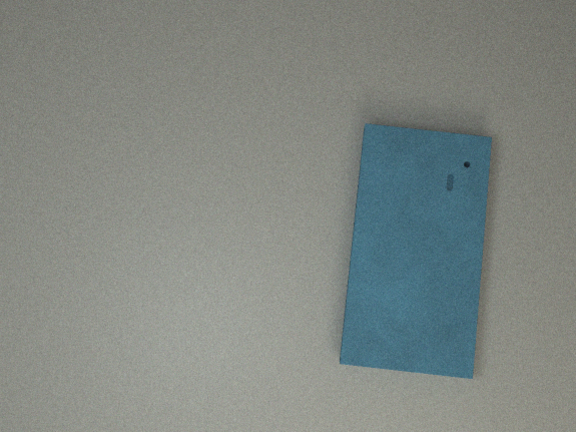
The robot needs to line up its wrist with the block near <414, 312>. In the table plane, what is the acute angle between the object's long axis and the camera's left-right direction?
83 deg.

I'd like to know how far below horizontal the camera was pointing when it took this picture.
83 deg.

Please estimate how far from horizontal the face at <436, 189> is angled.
0 deg.

